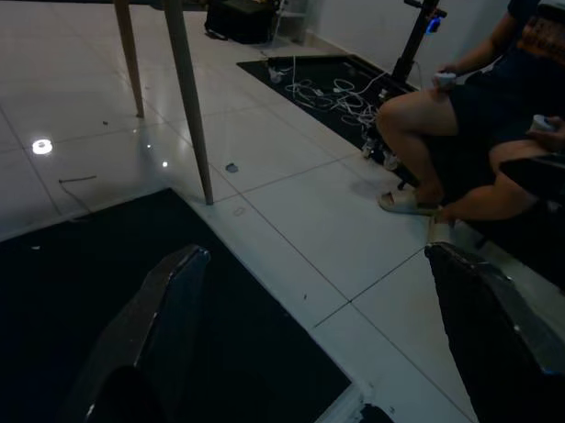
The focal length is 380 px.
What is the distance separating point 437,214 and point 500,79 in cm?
51.4

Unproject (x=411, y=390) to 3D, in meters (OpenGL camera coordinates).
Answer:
(0.319, -0.443, -0.924)

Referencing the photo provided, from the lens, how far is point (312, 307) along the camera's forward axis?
1.05 meters

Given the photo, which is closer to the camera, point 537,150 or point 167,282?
point 167,282

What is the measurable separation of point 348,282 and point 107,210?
77.8cm

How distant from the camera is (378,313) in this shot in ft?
3.55

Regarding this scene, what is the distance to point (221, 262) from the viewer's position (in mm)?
1095

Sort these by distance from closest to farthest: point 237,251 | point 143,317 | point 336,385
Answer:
point 143,317 → point 336,385 → point 237,251

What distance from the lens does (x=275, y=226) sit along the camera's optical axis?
1.27 m

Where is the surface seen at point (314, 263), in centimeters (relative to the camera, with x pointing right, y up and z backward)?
(10.1, -16.2, -117.1)

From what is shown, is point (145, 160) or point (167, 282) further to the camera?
point (145, 160)

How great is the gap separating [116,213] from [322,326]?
2.325 feet

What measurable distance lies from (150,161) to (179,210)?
29.3 cm

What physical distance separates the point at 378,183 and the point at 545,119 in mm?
671

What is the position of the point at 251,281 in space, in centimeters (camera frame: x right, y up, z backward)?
(-8.7, -19.7, -106.8)

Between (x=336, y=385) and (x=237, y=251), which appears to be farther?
(x=237, y=251)

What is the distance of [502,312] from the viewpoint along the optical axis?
7.3 centimetres

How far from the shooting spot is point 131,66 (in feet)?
4.68

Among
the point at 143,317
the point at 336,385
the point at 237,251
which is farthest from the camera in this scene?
the point at 237,251

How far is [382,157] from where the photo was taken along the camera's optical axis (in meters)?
1.72

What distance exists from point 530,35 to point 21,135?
5.736 feet

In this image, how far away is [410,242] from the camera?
1.35 meters

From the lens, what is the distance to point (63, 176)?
49.50 inches
